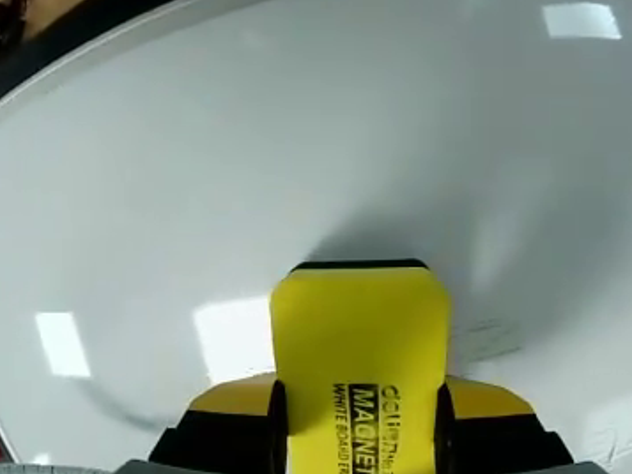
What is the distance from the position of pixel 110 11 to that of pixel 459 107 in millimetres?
175

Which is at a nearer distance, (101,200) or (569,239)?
(569,239)

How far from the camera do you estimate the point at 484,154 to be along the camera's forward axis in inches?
4.64

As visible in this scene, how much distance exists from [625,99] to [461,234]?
0.090 meters

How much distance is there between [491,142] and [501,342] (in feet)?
0.245

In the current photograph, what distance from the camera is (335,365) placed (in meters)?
0.093

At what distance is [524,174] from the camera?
11.6 cm

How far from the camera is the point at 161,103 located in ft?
0.459

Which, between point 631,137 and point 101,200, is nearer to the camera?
point 631,137

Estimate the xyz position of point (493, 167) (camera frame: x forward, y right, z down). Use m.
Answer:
(0.118, 0.061, -0.024)

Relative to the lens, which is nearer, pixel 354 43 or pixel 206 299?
pixel 354 43

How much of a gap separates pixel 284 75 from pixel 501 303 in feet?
0.382

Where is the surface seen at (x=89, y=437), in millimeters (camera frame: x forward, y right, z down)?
(178, -146, 126)

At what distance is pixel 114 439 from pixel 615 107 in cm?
29.8

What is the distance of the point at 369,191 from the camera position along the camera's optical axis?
0.128 m

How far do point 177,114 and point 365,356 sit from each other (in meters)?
0.116

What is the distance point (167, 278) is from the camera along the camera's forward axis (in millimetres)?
149

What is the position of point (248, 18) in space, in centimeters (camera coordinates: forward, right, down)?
(12.8, -2.9, -8.5)

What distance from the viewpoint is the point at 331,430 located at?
0.093 m

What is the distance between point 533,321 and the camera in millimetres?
121

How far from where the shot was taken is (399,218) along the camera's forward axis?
127 mm
